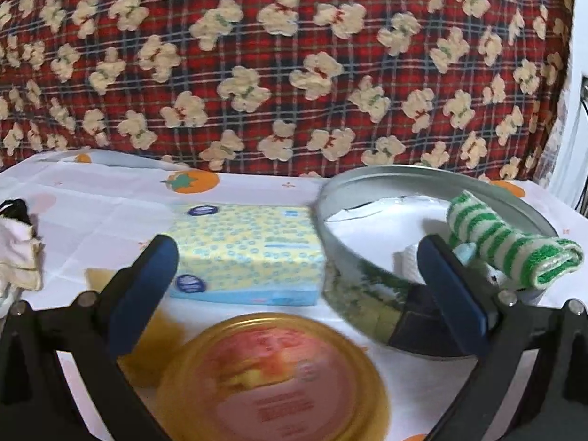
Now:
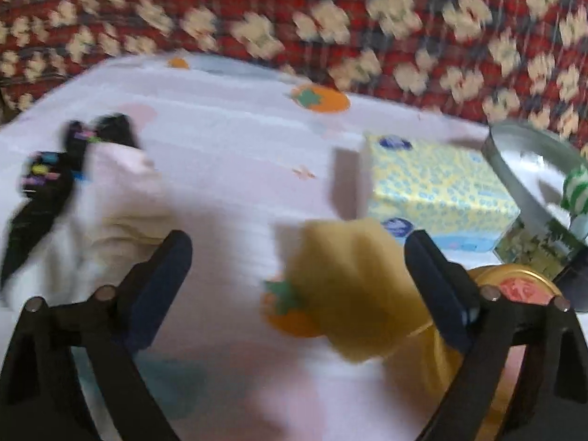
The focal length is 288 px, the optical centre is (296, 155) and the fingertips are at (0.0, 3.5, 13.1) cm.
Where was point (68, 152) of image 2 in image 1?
out of view
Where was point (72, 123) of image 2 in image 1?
out of view
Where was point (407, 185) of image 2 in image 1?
[186, 243]
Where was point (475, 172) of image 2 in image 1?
[277, 226]
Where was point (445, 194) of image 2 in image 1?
[223, 250]
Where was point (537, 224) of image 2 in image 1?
[351, 269]
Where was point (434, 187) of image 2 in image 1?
[213, 244]
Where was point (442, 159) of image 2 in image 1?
[244, 218]
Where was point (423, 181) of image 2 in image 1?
[205, 239]
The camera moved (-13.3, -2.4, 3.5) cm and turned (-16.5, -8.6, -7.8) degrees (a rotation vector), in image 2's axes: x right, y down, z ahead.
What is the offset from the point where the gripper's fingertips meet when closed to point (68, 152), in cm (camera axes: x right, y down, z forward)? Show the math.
Match in image 1: out of view, so can't triangulate
Depth by eye ≈ 19.2 cm
Right of the camera ≈ -19.8 cm
Down from the camera ≈ -0.2 cm
From the fingertips = (right, down, depth) - fingertips = (-19.8, -0.2, 19.2) - (0.0, 3.5, 13.1) = (-19.8, -3.7, 6.1) cm
Between the fingers? no
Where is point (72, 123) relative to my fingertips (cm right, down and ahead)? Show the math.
Match in image 1: out of view, so can't triangulate
Depth by eye ≈ 20.8 cm
Right of the camera ≈ -21.0 cm
Down from the camera ≈ -3.0 cm
From the fingertips = (right, down, depth) - fingertips = (-21.0, -3.0, 20.8) - (0.0, 3.5, 13.1) = (-21.0, -6.5, 7.7) cm
Between the fingers? no
